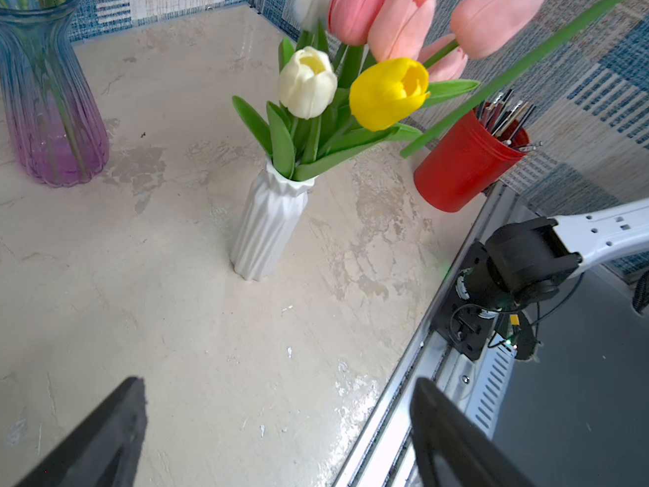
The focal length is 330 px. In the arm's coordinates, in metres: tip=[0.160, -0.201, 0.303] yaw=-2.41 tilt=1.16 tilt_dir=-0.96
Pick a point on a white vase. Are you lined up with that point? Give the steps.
White vase: at (278, 197)
Spot straight below the gripper: (203, 462)
Gap right in the image ≈ 0.031 m
Gap up in the image ≈ 0.182 m
Image right, in the arm's axes = (cos(yaw), sin(yaw)) = (cos(-2.41), sin(-2.41)) = (-0.744, -0.668)
Image up, in the arm's axes = (-sin(yaw), cos(yaw)) = (0.668, -0.744)
Move = gap right × image right + gap up × image up = 0.031 × (-0.744, -0.668) + 0.182 × (0.668, -0.744) = (0.099, -0.156) m
Goal = tip + move = (0.160, -0.201) + (0.099, -0.156) = (0.259, -0.357) m
Distance to move = √(0.099² + (-0.156)²) = 0.185 m
Lined up (within 0.02 m)? 0.185 ≥ 0.02, so no
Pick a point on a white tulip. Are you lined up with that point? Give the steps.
White tulip: at (308, 77)
Spot straight below the gripper: (203, 462)
Gap right in the image ≈ 0.015 m
Gap up in the image ≈ 0.149 m
Image right, in the arm's axes = (cos(yaw), sin(yaw)) = (cos(-2.41), sin(-2.41)) = (-0.744, -0.668)
Image up, in the arm's axes = (-sin(yaw), cos(yaw)) = (0.668, -0.744)
Move = gap right × image right + gap up × image up = 0.015 × (-0.744, -0.668) + 0.149 × (0.668, -0.744) = (0.088, -0.121) m
Goal = tip + move = (0.160, -0.201) + (0.088, -0.121) = (0.248, -0.322) m
Distance to move = √(0.088² + (-0.121)²) = 0.150 m
Lined up (within 0.02 m)? 0.150 ≥ 0.02, so no
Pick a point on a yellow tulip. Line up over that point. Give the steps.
Yellow tulip: at (390, 88)
Spot straight below the gripper: (203, 462)
Gap right in the image ≈ 0.056 m
Gap up in the image ≈ 0.135 m
Image right, in the arm's axes = (cos(yaw), sin(yaw)) = (cos(-2.41), sin(-2.41)) = (-0.744, -0.668)
Image up, in the arm's axes = (-sin(yaw), cos(yaw)) = (0.668, -0.744)
Move = gap right × image right + gap up × image up = 0.056 × (-0.744, -0.668) + 0.135 × (0.668, -0.744) = (0.049, -0.138) m
Goal = tip + move = (0.160, -0.201) + (0.049, -0.138) = (0.209, -0.339) m
Distance to move = √(0.049² + (-0.138)²) = 0.146 m
Lined up before the move (within 0.02 m)? 0.146 ≥ 0.02, so no
